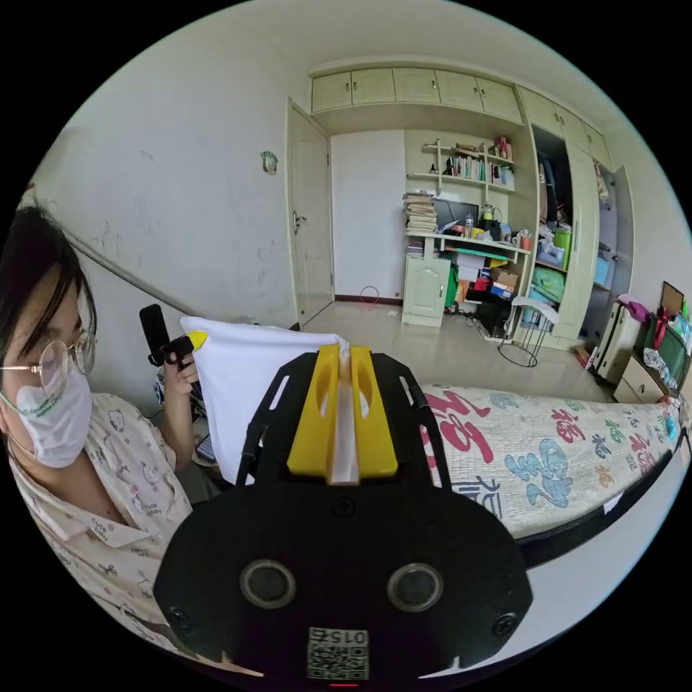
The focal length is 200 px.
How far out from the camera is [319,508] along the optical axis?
4.4cm

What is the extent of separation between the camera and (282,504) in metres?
0.045

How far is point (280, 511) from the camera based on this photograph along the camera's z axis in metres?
0.043

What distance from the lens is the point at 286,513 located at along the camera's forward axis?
4.3 cm

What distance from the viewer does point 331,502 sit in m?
0.046

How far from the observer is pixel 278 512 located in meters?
0.043

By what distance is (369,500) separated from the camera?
0.152 ft

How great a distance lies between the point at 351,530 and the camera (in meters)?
0.040

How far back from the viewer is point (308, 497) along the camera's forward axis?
47mm
